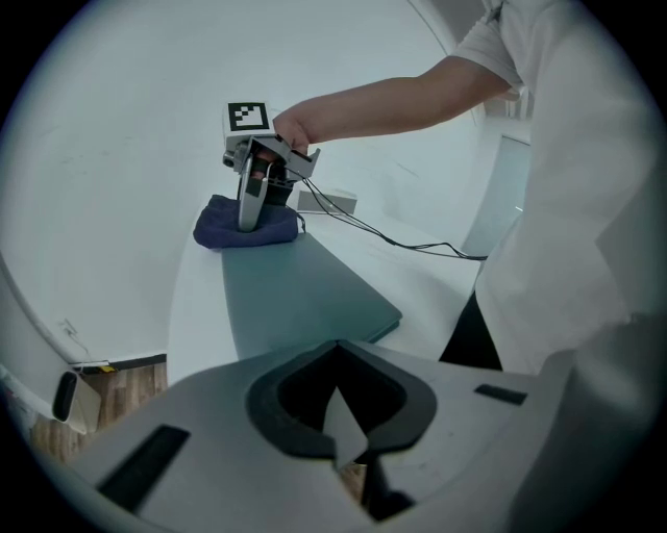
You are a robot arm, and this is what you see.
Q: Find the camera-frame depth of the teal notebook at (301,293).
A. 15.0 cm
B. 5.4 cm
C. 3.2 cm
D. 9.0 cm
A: A. 15.0 cm
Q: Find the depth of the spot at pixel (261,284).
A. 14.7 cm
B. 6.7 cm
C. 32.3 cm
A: A. 14.7 cm
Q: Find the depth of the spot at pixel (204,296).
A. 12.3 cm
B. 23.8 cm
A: A. 12.3 cm
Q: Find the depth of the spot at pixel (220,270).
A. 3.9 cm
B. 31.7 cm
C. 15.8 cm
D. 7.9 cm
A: C. 15.8 cm
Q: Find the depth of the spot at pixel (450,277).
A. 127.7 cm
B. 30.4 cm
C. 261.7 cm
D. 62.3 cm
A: B. 30.4 cm
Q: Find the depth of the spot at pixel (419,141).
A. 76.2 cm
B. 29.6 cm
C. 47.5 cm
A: A. 76.2 cm
